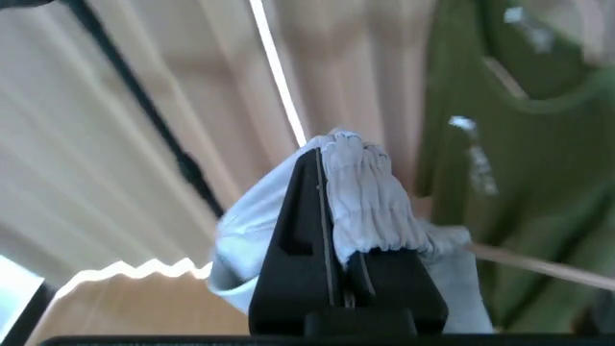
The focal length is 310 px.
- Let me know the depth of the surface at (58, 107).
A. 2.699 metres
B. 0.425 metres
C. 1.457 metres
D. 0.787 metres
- D. 0.787 metres
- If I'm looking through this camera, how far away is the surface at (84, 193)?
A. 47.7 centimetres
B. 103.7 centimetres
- B. 103.7 centimetres
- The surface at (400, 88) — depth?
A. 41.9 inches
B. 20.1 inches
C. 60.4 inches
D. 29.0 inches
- D. 29.0 inches
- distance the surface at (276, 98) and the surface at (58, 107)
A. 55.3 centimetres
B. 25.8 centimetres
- A. 55.3 centimetres
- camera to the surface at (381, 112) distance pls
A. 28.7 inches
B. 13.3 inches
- A. 28.7 inches
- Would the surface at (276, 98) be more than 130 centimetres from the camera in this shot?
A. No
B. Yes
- A. No
